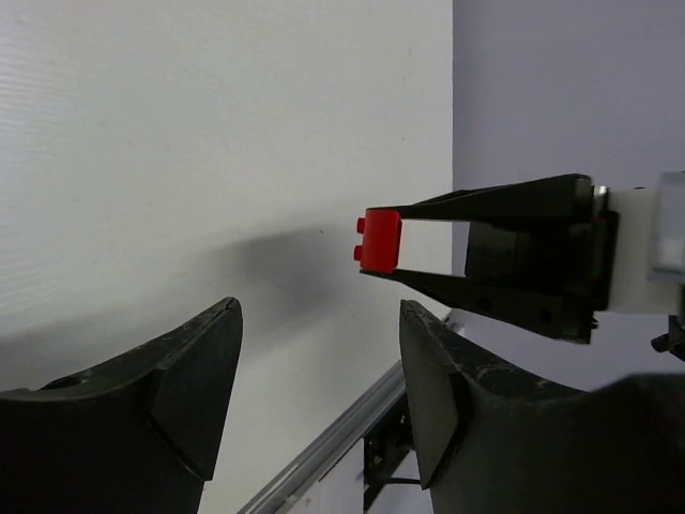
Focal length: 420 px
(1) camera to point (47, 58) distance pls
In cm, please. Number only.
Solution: 20.1
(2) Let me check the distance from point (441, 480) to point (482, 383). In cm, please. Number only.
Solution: 2.8
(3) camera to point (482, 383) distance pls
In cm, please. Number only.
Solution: 7.4
